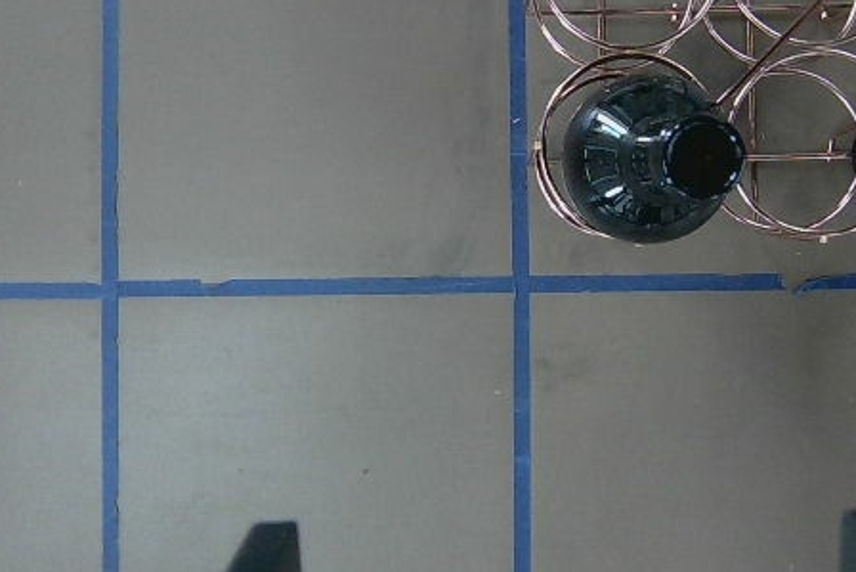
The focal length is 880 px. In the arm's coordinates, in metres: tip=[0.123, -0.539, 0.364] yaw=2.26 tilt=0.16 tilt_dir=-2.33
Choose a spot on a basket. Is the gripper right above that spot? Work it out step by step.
Basket: at (782, 16)
Where the gripper would land: (536, 345)
Error right in the image ≈ 0.150 m
Error up in the image ≈ 0.191 m
Image right, in the arm's axes = (cos(yaw), sin(yaw)) = (cos(2.26), sin(2.26)) = (-0.636, 0.772)
Image up, in the arm's axes = (-sin(yaw), cos(yaw)) = (-0.772, -0.636)
Move = error right × image right + error up × image up = 0.150 × (-0.636, 0.772) + 0.191 × (-0.772, -0.636) = (-0.243, -0.006) m
Target = tip + move = (0.123, -0.539) + (-0.243, -0.006) = (-0.120, -0.545) m
Length of the move = √((-0.243)² + (-0.006)²) = 0.243 m
Lined up (within 0.02 m)? 0.243 ≥ 0.02, so no
